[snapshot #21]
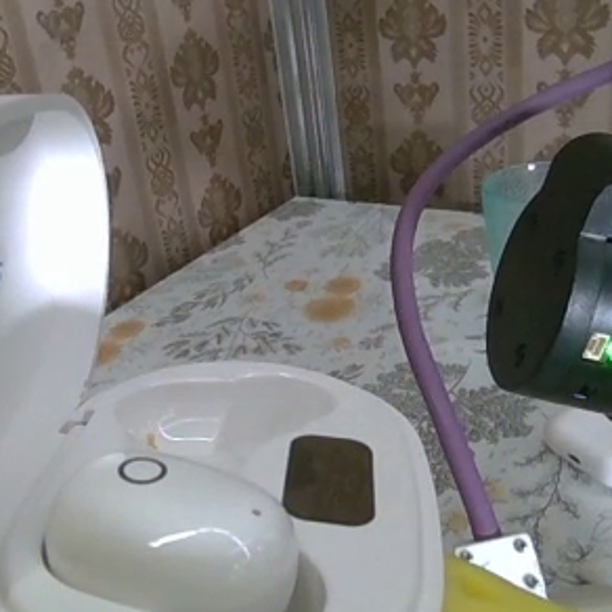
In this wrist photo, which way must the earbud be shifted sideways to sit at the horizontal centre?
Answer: right
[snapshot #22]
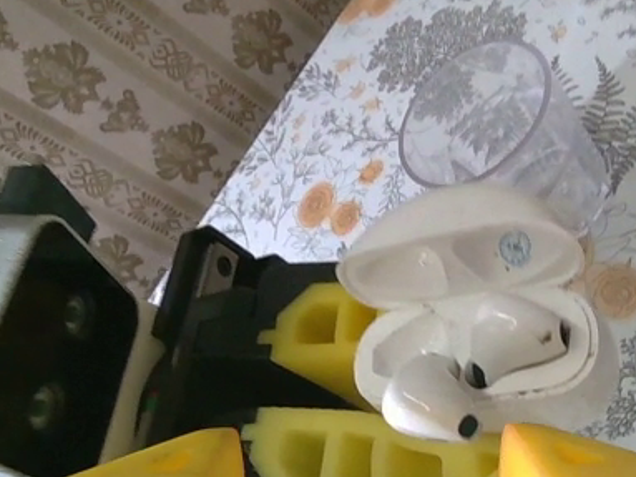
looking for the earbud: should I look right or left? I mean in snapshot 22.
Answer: right
